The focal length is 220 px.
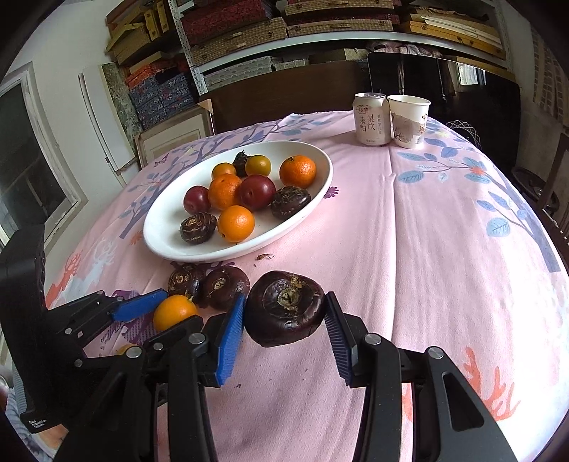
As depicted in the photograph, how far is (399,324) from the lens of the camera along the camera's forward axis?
0.433 feet

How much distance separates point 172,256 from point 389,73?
1.10m

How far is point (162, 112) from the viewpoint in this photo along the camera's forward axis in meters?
1.12

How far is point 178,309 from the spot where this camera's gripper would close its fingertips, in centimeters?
9.1

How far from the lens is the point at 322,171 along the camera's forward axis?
0.25 metres

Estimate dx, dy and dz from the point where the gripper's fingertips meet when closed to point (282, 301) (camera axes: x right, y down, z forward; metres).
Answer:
(-0.003, -0.005, -0.017)

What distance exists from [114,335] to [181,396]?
0.22m

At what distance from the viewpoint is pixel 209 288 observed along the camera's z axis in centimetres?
17.5

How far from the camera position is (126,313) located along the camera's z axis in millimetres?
146

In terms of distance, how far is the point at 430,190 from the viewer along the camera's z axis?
213mm

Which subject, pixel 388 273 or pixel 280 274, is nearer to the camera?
pixel 280 274

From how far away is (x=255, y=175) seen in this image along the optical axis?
0.23 meters

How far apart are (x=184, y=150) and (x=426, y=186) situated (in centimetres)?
60.6

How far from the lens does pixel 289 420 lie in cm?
10.4

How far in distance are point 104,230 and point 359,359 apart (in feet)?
1.66

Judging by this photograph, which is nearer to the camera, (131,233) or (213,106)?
(131,233)

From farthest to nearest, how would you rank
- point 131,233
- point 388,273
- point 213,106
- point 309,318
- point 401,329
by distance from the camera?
point 213,106, point 131,233, point 388,273, point 401,329, point 309,318

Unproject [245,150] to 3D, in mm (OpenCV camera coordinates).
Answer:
(-70, -160, 353)

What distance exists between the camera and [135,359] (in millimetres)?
57

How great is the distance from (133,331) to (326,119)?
0.55 metres

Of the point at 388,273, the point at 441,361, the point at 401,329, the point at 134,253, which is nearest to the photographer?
the point at 441,361

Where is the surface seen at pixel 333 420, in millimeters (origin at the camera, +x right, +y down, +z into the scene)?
(29, 109, 98)

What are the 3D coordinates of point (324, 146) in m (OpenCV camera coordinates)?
(0.068, -0.170, 0.358)

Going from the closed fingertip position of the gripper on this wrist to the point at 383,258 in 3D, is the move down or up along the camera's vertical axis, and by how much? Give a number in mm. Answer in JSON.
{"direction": "up", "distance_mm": 22}

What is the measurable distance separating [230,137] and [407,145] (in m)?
0.42

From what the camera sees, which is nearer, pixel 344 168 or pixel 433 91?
pixel 344 168

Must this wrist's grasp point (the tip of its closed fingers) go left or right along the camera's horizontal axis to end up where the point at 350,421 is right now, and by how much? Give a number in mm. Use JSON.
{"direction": "right", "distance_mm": 38}
